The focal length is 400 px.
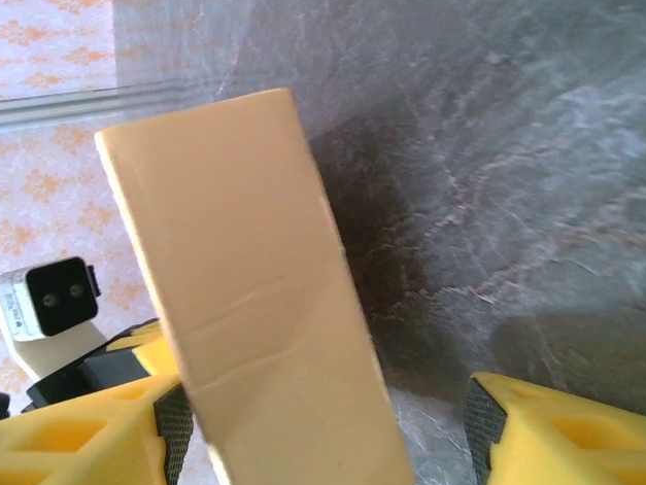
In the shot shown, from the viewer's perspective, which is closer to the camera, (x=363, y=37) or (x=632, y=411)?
(x=632, y=411)

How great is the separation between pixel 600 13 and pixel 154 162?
0.080 metres

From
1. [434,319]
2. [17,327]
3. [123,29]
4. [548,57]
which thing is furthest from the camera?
[123,29]

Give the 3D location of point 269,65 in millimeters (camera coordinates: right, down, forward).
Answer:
(-20, -67, 152)

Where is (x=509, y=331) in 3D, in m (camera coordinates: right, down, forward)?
(0.042, 0.020, 0.090)

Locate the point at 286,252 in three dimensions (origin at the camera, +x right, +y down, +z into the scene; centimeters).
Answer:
(-0.8, 0.2, 9.0)

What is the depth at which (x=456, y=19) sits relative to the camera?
7.7 cm

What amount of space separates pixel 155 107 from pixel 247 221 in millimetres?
365

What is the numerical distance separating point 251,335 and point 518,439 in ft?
0.178

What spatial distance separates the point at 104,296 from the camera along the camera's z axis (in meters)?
0.699

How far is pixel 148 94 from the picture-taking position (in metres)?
0.401

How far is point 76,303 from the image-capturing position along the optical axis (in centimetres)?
25.3

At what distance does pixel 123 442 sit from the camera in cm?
6.5

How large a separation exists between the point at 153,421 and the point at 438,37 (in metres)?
0.094

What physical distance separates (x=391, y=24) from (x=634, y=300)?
0.246ft

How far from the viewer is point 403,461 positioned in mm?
99

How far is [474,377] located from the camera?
3.41 inches

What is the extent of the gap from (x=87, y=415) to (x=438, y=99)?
0.092 metres

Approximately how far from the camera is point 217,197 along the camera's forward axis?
8.6 centimetres

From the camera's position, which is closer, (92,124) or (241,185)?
(241,185)

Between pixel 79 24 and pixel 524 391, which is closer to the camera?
pixel 524 391

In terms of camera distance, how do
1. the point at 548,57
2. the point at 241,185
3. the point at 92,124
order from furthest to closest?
the point at 92,124 → the point at 241,185 → the point at 548,57

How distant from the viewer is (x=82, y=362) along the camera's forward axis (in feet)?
0.730
